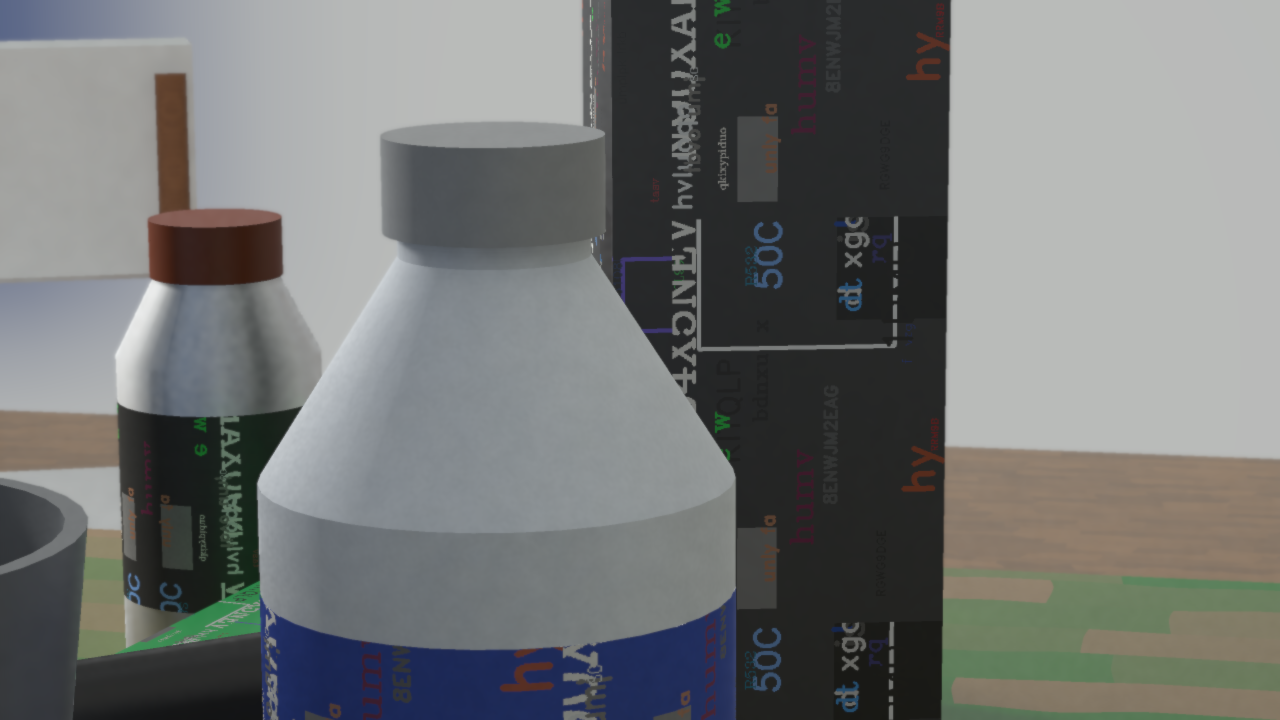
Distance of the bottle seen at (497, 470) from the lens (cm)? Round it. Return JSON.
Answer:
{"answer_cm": 41}
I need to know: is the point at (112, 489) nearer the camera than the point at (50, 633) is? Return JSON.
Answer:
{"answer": false}
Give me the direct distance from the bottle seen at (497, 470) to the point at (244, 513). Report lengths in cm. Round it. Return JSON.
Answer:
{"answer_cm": 31}
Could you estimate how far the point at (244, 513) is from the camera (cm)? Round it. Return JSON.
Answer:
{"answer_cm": 71}
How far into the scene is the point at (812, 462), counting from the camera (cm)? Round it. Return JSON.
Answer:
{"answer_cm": 59}
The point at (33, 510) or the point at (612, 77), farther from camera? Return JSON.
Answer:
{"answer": "point at (612, 77)"}
